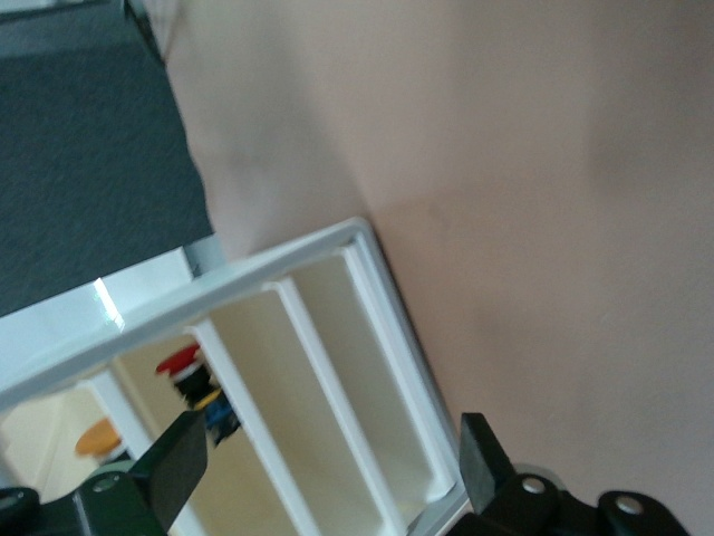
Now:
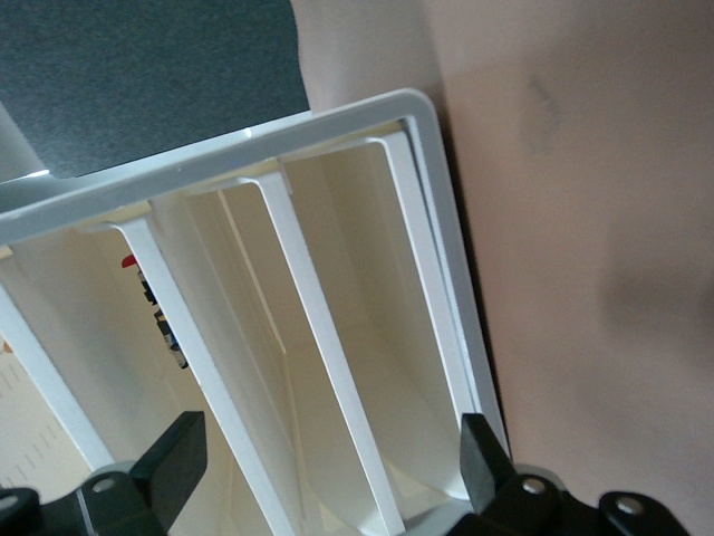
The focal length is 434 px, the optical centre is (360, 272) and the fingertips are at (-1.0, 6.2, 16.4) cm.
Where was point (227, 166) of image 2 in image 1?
[256, 278]
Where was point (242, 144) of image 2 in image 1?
[269, 263]
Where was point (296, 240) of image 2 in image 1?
[305, 320]
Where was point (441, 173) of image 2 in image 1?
[380, 264]
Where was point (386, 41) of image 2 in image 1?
[320, 192]
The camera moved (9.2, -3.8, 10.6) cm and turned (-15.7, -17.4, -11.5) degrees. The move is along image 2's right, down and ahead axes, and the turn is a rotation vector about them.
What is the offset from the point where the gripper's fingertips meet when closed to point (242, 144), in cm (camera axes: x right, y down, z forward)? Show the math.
Same point in image 1: (269, 263)
Lens distortion: small
Corrected for the turn = (269, 263) rotated by (15.7, 17.4, 11.5) degrees = (417, 136)
Shift in x = 417 - 242 = 175 px
Pixels from centre = 417 - 360 = 57 px
Depth = (focal length * move right - pixels from centre * move ahead) / shift = (434 * 9.2 - 57 * 10.6) / 175 = (3992.8 - 604.2) / 175 = 3388.6 / 175 = 19.4 cm
Right of the camera = (x - centre x) * depth / focal length = (242 - 360) * 19.4 / 434 = -5.3 cm
Down from the camera = (y - centre y) * depth / focal length = (144 - 272) * 19.4 / 434 = -5.7 cm
Offset = (right, down, depth) - fingertips = (-5.3, -5.7, 19.4) - (-1.0, 6.2, 16.4) = (-4.3, -11.9, 3.0) cm
Is that point where the fingertips would close? no
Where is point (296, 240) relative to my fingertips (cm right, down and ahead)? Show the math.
Same point in image 1: (305, 320)
Lens distortion: small
Corrected for the turn = (305, 320) rotated by (15.7, 17.4, 11.5) degrees = (442, 201)
Shift in x = 442 - 296 = 146 px
Pixels from centre = 442 - 360 = 82 px
Depth = (focal length * move right - pixels from centre * move ahead) / shift = (434 * 9.2 - 82 * 10.6) / 146 = (3992.8 - 869.2) / 146 = 3123.6 / 146 = 21.4 cm
Right of the camera = (x - centre x) * depth / focal length = (296 - 360) * 21.4 / 434 = -3.2 cm
Down from the camera = (y - centre y) * depth / focal length = (240 - 272) * 21.4 / 434 = -1.6 cm
Offset = (right, down, depth) - fingertips = (-3.2, -1.6, 21.4) - (-1.0, 6.2, 16.4) = (-2.2, -7.8, 5.0) cm
Is that point where the fingertips would close? no
